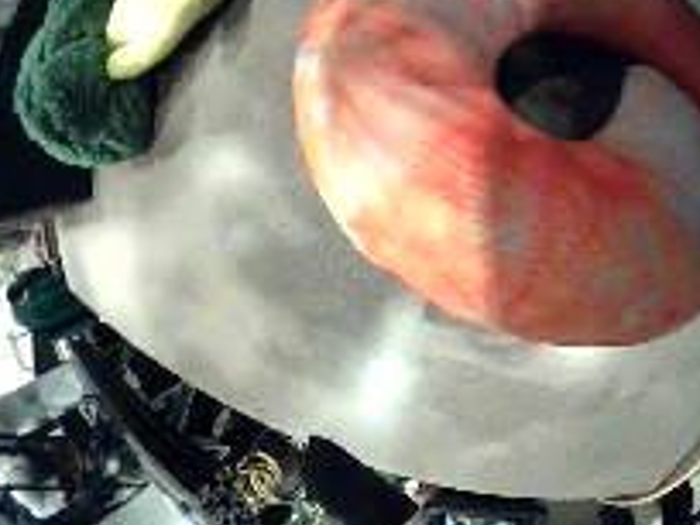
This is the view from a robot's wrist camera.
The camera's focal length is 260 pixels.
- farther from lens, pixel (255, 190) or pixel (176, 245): Pixel (176, 245).
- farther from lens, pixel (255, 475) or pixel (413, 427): Pixel (255, 475).
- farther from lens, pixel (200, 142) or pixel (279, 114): Pixel (200, 142).
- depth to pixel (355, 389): 10.7cm.
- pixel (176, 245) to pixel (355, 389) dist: 13.0cm.
